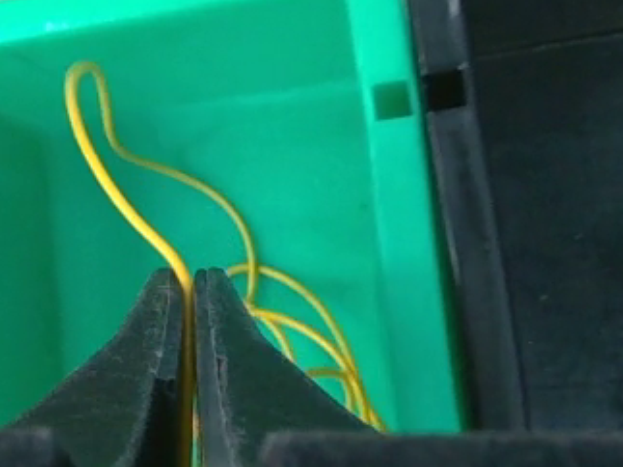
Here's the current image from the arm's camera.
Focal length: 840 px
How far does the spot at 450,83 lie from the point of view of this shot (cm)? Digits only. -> 15.4
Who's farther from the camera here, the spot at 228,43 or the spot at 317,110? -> spot at 317,110
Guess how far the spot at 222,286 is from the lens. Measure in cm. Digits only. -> 13.1
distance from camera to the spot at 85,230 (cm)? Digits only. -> 24.3
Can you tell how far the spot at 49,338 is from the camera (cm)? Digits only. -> 22.6
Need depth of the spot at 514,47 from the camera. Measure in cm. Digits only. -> 22.1
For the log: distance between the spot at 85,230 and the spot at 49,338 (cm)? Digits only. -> 3.5
